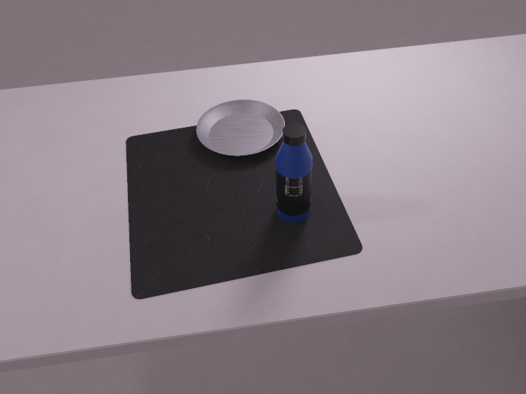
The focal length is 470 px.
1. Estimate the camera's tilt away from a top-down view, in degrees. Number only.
43
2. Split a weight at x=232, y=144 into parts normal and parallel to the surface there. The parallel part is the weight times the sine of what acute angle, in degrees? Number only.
0
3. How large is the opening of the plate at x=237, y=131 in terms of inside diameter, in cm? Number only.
15.2
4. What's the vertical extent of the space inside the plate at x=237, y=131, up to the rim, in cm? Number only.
1.6
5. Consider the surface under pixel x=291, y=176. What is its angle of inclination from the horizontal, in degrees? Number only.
90
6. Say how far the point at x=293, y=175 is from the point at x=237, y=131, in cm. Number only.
24.6
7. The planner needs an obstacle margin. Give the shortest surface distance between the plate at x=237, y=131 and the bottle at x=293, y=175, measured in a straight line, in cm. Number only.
9.7
